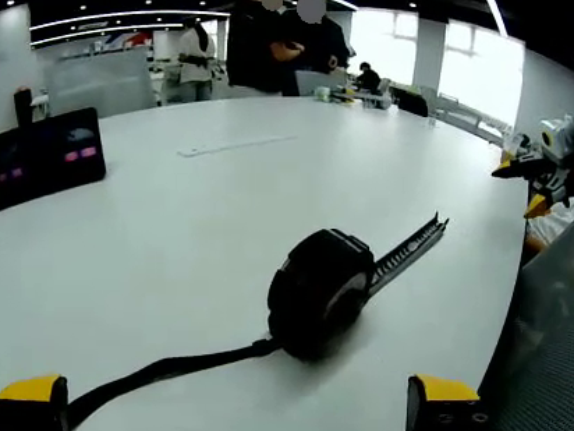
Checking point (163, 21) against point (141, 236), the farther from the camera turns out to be point (163, 21).
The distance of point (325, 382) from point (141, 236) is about 0.258 metres.
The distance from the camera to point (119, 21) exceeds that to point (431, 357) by 4.150 metres.
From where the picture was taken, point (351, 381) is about 0.196 metres away.
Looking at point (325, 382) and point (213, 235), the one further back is point (213, 235).
